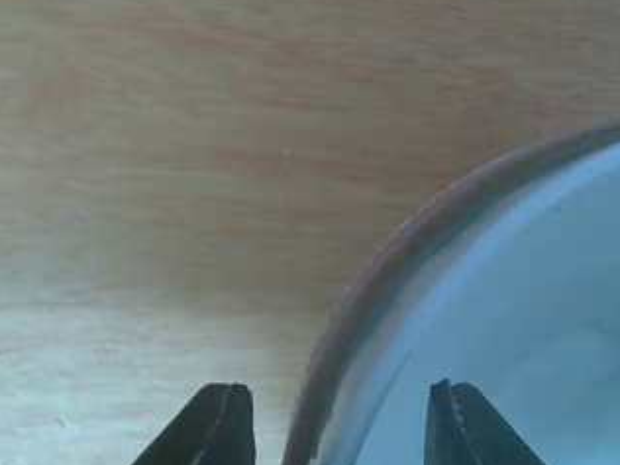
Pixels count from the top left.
Q: Which has the larger distance to the camera, the spot at pixel (585, 365) or the spot at pixel (297, 222)?
(A) the spot at pixel (585, 365)
(B) the spot at pixel (297, 222)
A: B
Q: I need to know which is nearer the camera, the spot at pixel (568, 2) or the spot at pixel (473, 367).
(A) the spot at pixel (473, 367)
(B) the spot at pixel (568, 2)
A: A
Q: Depth to the spot at pixel (434, 142), please.
(A) 14.8 in
(B) 7.0 in
A: B
Q: What depth would a depth sensor at the camera report for the spot at pixel (195, 101)?
(A) 6.7 in
(B) 13.6 in
A: A
Q: How far away does the spot at pixel (155, 140) sit from the point where this was shot?
(A) 15.3 in
(B) 6.7 in
(C) 23.0 in
(D) 10.2 in
A: B
Q: Please give distance of the spot at pixel (585, 365) from the spot at pixel (297, 222).
(A) 1.5 in
(B) 2.8 in
A: B
Q: Between the spot at pixel (195, 101) and the spot at pixel (473, 367), what's the distance?
(A) 3.4 in
(B) 6.9 in
A: A
